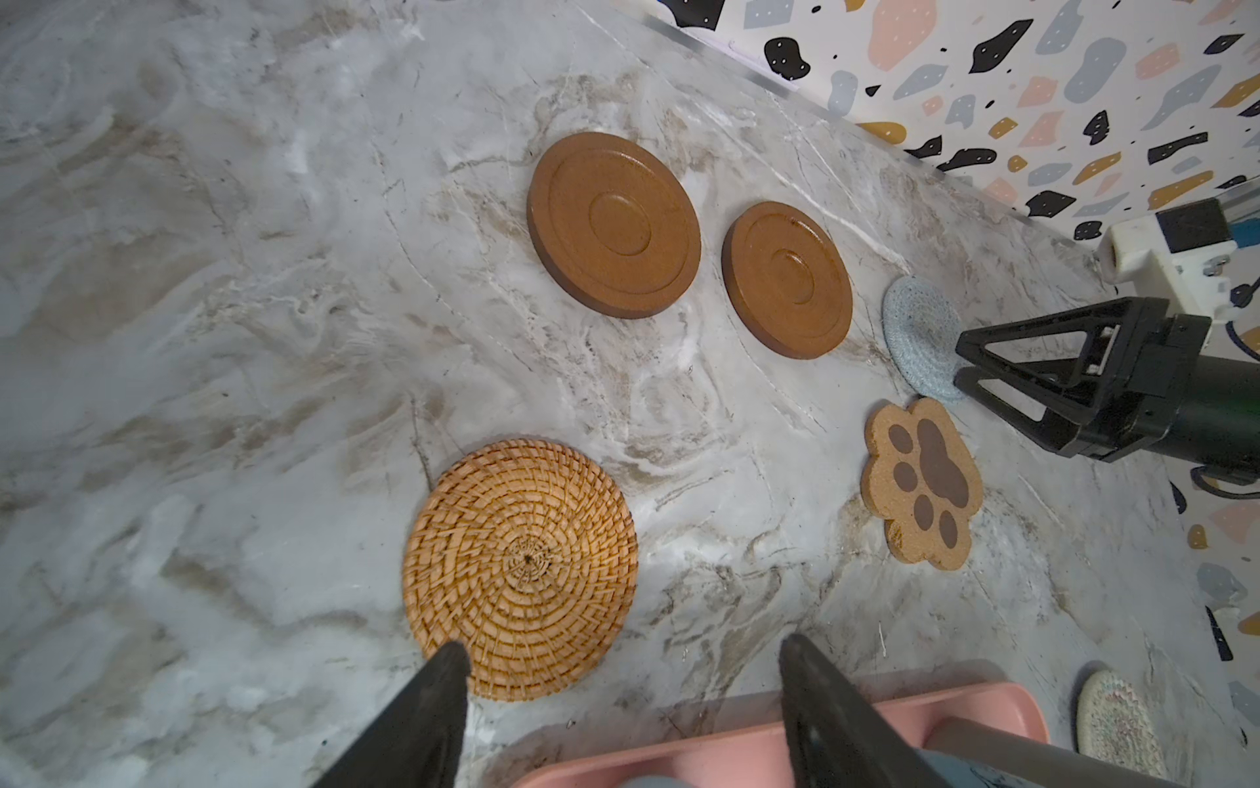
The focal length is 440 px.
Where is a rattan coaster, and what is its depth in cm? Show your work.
Pixel: (522, 548)
Edge pixels: (422, 511), (620, 628)
Apparent size = sqrt((620 - 422)**2 + (628 - 511)**2) = 230 px
Physical size ~ 10.5 cm
Distance = focal length * physical size / apparent size = 440 * 10.5 / 230 = 20.1 cm
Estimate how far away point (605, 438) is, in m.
0.23
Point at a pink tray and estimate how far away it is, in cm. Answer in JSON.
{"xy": [732, 759], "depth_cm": 22.1}
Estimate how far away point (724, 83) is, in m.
0.34
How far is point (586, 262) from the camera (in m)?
0.24
